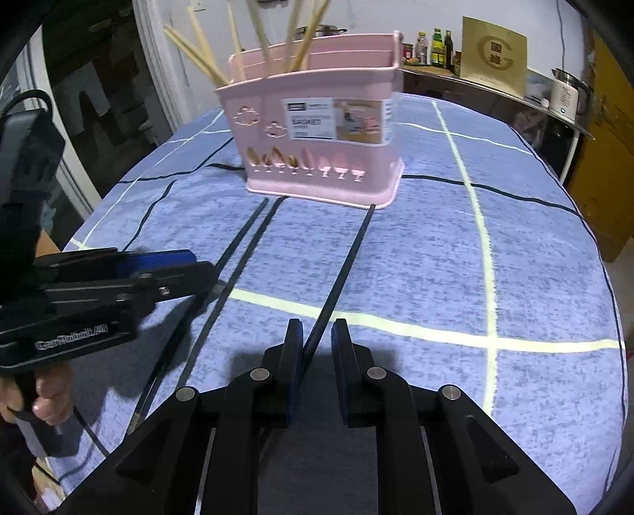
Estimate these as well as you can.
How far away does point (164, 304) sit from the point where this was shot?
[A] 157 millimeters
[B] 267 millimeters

A

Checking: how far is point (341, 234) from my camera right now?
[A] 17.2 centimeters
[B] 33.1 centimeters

A

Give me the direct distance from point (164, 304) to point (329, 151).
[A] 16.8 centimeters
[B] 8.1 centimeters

A

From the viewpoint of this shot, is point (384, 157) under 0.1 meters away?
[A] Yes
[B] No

B

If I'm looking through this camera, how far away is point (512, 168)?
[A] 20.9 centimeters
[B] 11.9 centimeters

A

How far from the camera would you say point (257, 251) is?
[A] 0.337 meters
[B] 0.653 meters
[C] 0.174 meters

C

